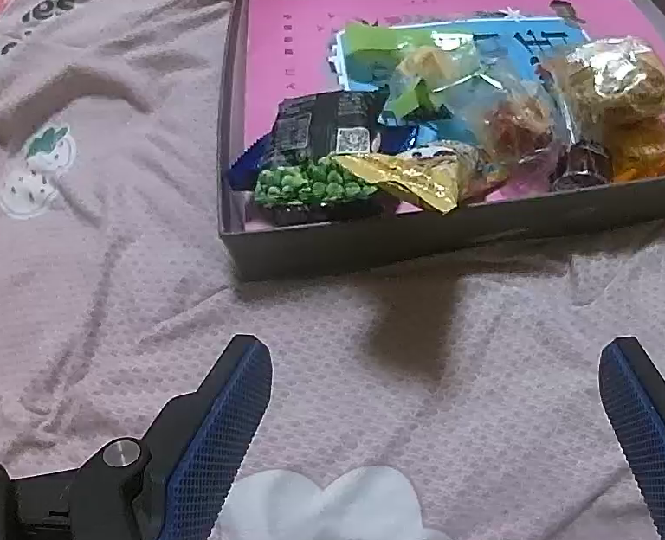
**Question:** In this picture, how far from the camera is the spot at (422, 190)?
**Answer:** 16.0 cm, roughly.

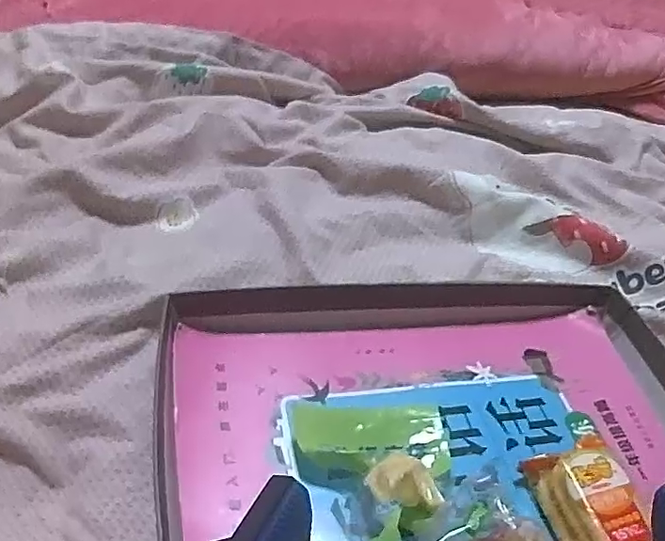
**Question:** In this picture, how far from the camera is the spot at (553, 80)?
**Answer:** 77.0 cm, roughly.

